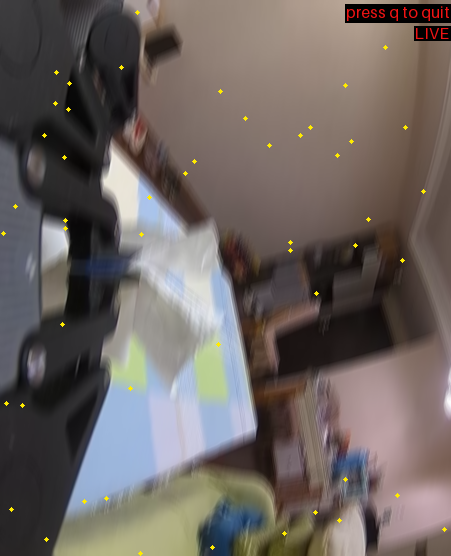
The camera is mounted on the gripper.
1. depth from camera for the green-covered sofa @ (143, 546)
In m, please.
about 0.57 m
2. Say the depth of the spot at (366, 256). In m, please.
about 4.67 m
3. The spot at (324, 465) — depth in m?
about 2.45 m
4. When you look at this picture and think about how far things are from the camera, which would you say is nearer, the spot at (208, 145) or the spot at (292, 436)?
the spot at (208, 145)
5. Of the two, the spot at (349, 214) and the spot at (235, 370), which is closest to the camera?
the spot at (235, 370)
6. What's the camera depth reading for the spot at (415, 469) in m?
about 3.38 m
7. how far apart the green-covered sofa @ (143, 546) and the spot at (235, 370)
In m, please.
about 0.48 m
